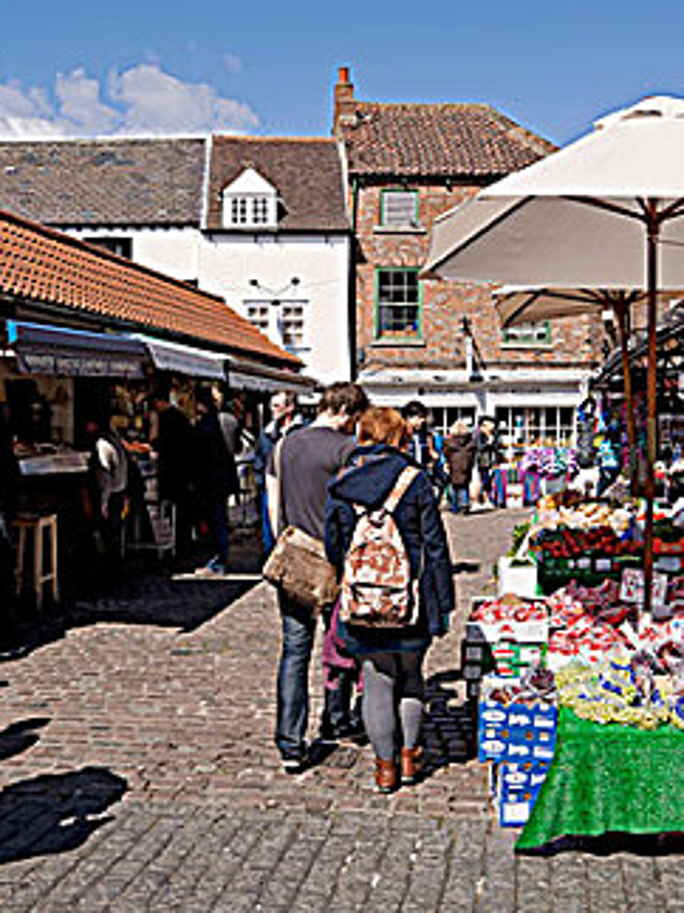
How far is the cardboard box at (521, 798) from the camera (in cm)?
491.0
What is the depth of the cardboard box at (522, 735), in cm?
487.5
